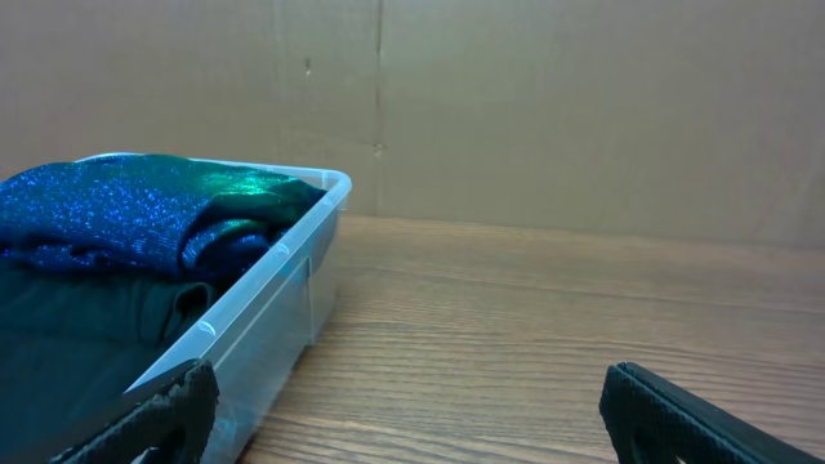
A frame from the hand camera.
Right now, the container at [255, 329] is 18 cm from the gripper tips.
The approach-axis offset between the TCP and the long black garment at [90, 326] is 11 cm.
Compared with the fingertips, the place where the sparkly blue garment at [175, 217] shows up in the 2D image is higher.
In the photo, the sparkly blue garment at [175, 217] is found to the left of the gripper.
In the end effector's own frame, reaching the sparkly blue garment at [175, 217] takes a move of 14 cm to the left, 3 cm down and 16 cm forward.
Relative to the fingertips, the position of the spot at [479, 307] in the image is higher.
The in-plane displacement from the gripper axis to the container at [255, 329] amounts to 9 cm to the left and 9 cm down.
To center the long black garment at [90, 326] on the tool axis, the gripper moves 18 cm to the left and 7 cm down.
